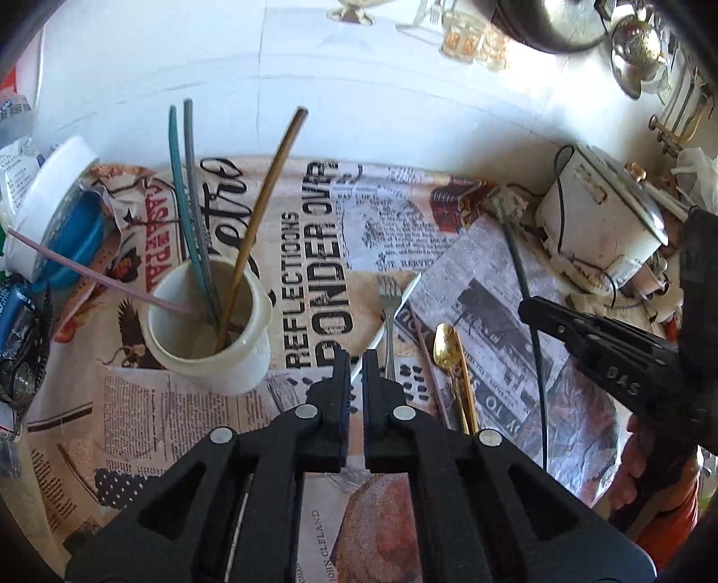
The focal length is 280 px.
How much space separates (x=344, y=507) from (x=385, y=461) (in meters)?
0.176

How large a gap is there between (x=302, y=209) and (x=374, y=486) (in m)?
0.336

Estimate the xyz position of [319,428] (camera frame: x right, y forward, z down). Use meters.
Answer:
(-0.012, 0.074, 0.042)

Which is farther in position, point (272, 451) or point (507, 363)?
point (507, 363)

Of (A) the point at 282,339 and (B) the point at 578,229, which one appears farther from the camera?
(B) the point at 578,229

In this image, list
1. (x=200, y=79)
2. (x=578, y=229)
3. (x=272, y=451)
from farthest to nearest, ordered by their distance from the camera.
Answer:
(x=578, y=229), (x=200, y=79), (x=272, y=451)

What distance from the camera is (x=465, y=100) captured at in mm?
305

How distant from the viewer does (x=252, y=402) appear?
0.214 meters

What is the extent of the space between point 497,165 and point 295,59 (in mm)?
370

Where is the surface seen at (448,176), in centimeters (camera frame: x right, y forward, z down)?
(14.1, 39.4, -17.8)

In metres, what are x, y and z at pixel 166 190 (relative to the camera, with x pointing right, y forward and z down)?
(-0.278, 0.307, -0.142)

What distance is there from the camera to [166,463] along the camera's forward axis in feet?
0.523

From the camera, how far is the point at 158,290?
157 millimetres

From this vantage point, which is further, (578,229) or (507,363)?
(578,229)

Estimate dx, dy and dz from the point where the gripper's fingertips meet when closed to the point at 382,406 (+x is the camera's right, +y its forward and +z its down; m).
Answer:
(0.008, -0.046, 0.004)

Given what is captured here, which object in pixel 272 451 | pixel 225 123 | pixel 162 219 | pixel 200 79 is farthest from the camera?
pixel 162 219

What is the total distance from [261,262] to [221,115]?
201mm

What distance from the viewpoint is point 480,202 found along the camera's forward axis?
447mm

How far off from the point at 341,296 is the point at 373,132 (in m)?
0.231

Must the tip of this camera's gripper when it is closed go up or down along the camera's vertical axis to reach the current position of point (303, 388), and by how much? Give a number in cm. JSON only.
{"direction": "down", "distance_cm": 5.4}

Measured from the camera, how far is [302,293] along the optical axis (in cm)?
28.7

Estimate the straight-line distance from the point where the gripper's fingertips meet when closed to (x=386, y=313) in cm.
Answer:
16.4

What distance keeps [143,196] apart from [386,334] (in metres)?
0.380

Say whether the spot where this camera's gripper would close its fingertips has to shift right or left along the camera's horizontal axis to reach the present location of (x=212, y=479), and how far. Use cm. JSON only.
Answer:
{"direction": "left", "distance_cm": 3.4}

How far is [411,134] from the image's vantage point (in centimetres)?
34.7

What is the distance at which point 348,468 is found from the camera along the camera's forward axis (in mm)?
198

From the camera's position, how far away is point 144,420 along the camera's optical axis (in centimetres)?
17.4
